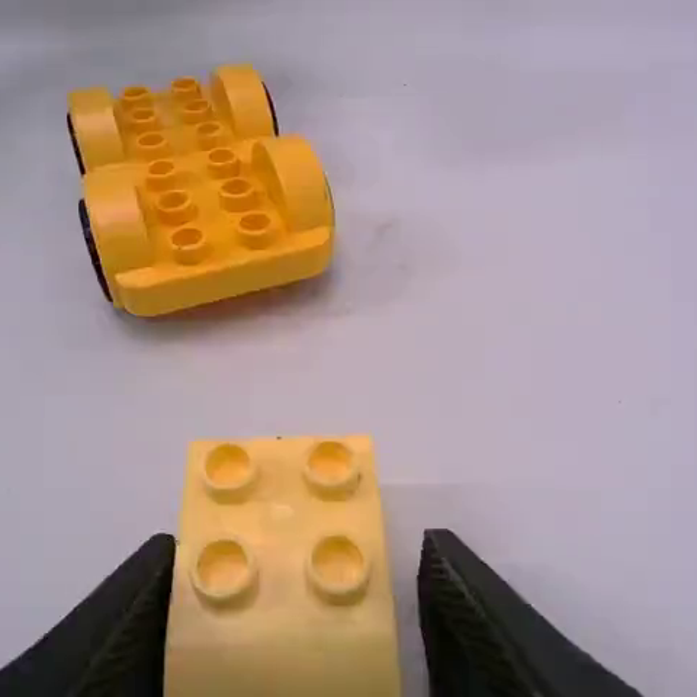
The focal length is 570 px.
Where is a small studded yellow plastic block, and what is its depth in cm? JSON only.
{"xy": [280, 601], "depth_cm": 8.2}
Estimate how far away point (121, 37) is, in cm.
27.8
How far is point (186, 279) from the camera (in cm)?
12.9
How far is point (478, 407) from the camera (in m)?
0.127
